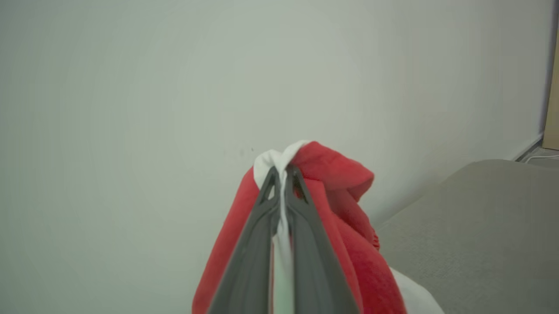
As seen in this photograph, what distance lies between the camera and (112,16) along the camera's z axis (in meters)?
0.325

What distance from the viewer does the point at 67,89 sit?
31.5cm

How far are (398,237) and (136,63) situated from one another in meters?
0.584

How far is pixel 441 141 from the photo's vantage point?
1.998 feet

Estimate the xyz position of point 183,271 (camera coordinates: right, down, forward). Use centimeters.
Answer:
(-18.4, 23.9, 41.2)

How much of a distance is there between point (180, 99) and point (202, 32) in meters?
0.125

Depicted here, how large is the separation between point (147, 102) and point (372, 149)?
491mm

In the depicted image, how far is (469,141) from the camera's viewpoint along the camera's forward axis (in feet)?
2.137

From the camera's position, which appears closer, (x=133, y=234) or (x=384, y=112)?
(x=133, y=234)

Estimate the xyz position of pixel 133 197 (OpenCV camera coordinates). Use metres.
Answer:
(-0.248, 0.081, 0.363)

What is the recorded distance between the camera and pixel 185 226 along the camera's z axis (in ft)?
1.313

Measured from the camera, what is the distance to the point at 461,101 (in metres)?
0.612

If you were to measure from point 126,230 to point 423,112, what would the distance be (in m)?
0.730

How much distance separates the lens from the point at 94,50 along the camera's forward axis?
0.322m

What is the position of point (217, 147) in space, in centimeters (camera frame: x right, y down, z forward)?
(-11.2, -0.6, 39.9)

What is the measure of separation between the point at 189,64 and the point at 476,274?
1.867ft

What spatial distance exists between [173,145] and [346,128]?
1.192 feet

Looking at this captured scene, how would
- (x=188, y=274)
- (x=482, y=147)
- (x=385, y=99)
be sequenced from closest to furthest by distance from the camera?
(x=188, y=274) < (x=385, y=99) < (x=482, y=147)

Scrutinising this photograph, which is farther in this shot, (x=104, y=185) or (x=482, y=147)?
(x=482, y=147)

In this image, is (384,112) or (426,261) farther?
(384,112)

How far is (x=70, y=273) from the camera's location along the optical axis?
1.132 ft

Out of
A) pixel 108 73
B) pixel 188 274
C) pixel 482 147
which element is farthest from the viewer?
pixel 482 147

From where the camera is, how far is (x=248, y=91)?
0.404m
